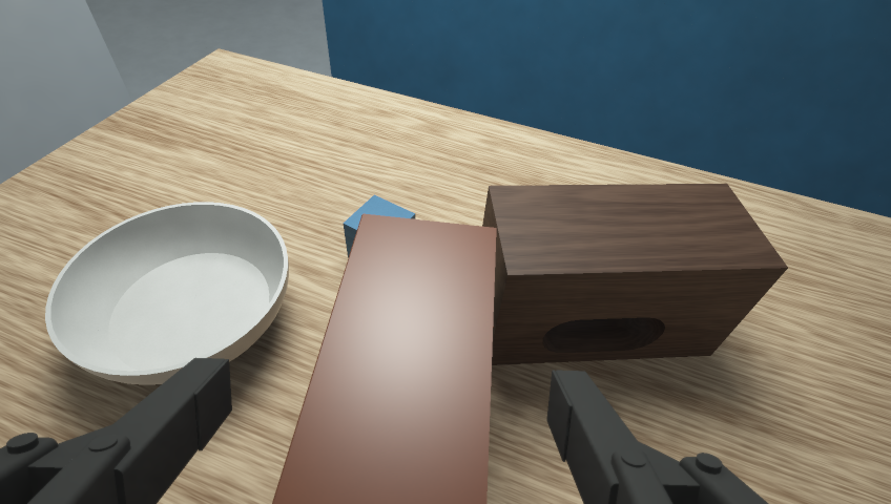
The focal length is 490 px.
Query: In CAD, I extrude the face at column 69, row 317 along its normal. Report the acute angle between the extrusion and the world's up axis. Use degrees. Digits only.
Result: 70
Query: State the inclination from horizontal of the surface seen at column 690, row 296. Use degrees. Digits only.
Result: 90
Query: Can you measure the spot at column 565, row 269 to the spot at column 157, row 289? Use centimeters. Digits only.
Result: 22.3
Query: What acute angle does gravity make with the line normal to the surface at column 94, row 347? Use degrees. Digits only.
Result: 53
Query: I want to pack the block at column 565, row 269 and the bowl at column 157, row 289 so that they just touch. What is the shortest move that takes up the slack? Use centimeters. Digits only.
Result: 10.3
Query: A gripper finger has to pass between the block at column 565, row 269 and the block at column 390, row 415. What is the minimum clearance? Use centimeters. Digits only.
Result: 0.5
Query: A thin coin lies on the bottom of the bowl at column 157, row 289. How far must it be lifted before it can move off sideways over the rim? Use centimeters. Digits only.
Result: 2.8
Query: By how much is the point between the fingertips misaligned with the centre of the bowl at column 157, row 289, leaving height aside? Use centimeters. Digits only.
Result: 15.0
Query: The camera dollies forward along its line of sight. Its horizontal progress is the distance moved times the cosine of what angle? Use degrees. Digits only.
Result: 47
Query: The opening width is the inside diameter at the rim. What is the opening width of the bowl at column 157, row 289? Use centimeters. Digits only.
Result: 10.7
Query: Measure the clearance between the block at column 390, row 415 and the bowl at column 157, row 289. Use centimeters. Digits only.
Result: 4.4
